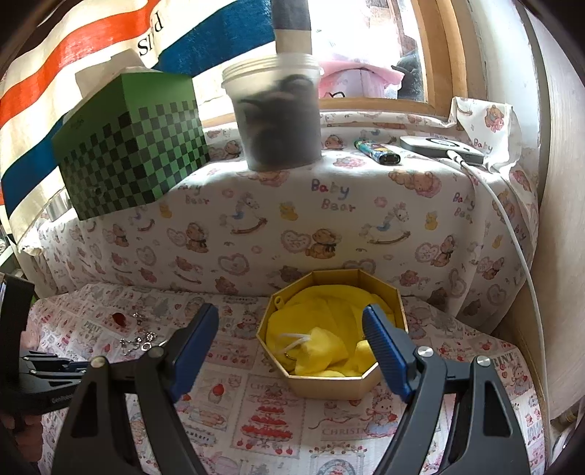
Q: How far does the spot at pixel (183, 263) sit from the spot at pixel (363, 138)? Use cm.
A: 26.3 cm.
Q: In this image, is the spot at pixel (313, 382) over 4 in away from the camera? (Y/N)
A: Y.
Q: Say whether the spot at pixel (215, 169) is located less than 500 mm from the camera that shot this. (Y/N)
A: Y.
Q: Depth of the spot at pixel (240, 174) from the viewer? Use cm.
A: 18.7 cm.
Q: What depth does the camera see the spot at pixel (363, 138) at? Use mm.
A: 236 mm.
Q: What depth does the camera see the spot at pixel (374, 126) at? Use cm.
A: 23.2 cm.
